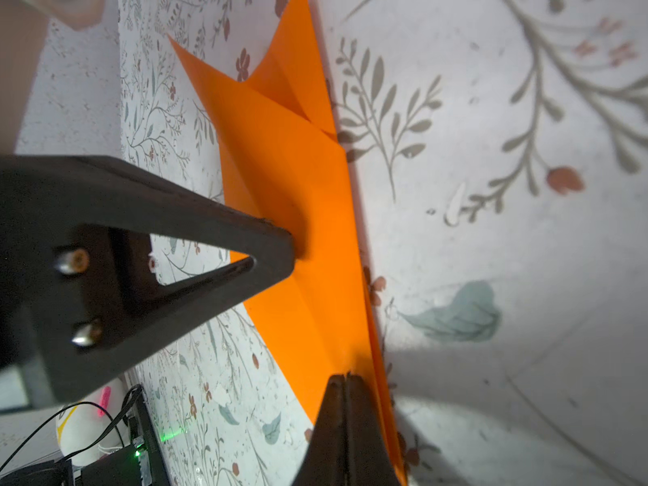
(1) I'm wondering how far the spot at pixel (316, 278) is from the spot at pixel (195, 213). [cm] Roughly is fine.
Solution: Around 5 centimeters.
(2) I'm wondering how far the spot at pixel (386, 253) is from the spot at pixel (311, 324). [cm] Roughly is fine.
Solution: Around 5 centimeters.
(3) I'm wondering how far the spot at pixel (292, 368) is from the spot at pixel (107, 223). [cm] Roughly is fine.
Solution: Around 9 centimeters.
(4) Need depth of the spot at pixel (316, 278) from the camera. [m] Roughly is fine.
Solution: Around 0.11 meters.
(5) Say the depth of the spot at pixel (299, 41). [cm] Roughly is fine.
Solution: Around 10 centimeters.
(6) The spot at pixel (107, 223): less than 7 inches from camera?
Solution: Yes.
